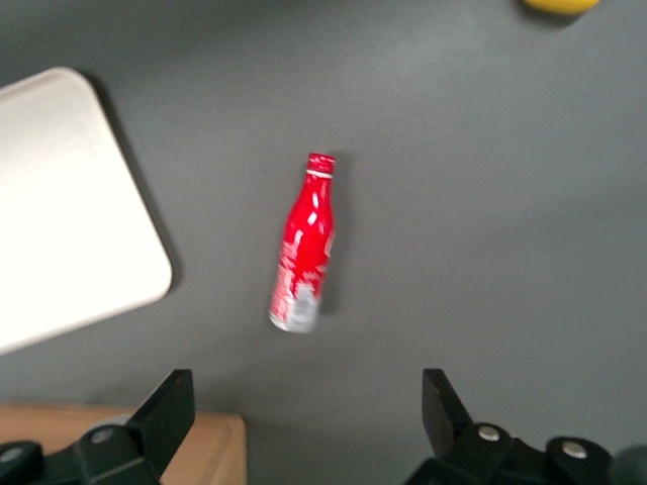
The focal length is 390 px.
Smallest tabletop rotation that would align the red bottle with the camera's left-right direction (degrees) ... 79
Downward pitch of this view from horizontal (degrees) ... 78
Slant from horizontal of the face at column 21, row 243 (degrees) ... 0
